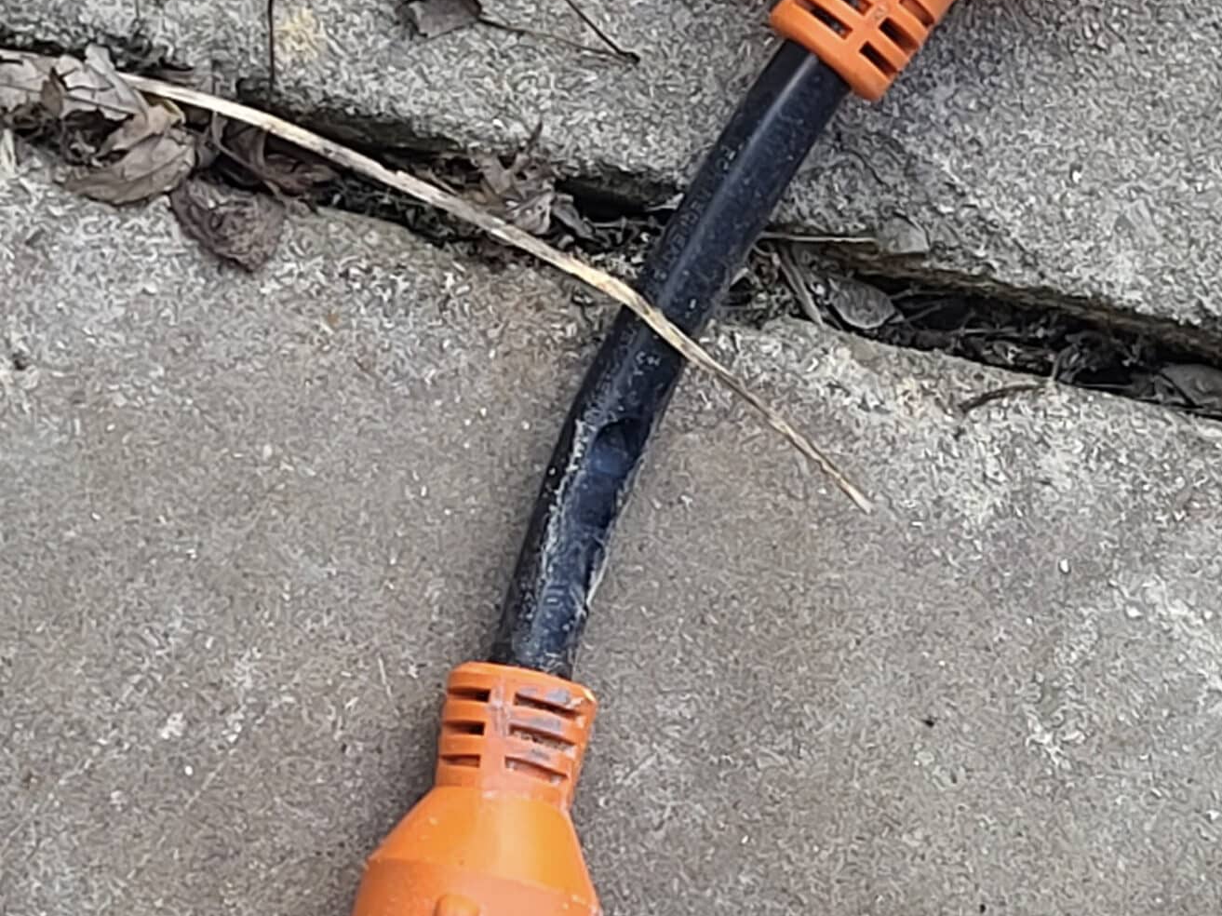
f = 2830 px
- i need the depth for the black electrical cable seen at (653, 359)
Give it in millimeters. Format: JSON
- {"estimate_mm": 605}
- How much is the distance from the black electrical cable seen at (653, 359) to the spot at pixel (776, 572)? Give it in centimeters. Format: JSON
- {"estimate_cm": 5.8}
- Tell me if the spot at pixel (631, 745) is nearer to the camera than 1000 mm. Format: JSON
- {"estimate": true}
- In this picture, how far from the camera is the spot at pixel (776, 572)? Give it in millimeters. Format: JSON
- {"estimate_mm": 624}
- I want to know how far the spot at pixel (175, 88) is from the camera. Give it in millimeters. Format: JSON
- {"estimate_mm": 613}
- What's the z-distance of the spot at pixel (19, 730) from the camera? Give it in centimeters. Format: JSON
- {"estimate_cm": 59.6}
